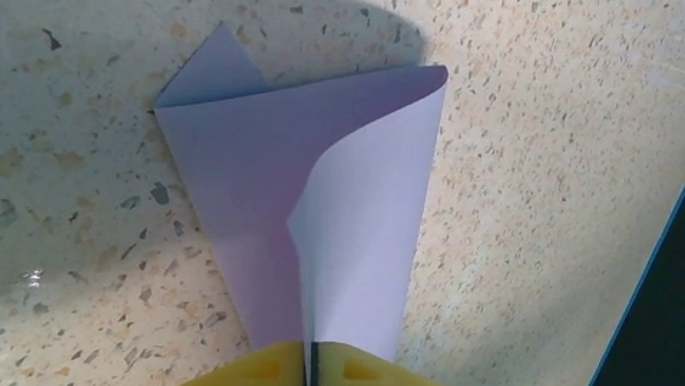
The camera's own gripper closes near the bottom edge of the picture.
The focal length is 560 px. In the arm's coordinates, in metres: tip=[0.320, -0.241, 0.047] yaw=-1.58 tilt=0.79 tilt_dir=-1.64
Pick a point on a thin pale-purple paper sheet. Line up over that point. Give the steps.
Thin pale-purple paper sheet: at (305, 178)
Where the gripper would land: (187, 271)
Offset right in the image: about 0.025 m
Offset up in the image: about 0.016 m
Image right, in the arm's axes = (cos(yaw), sin(yaw)) = (cos(-1.58), sin(-1.58)) = (-0.009, -1.000)
Image up, in the arm's axes = (-sin(yaw), cos(yaw)) = (1.000, -0.009)
Move = offset right * image right + offset up * image up = 0.025 * (-0.009, -1.000) + 0.016 * (1.000, -0.009) = (0.016, -0.025) m
Goal = tip + move = (0.320, -0.241) + (0.016, -0.025) = (0.336, -0.266) m
Distance to move = sqrt(0.016^2 + (-0.025)^2) = 0.030 m
Lined up before moving (within 0.02 m)? 0.030 >= 0.02, so no
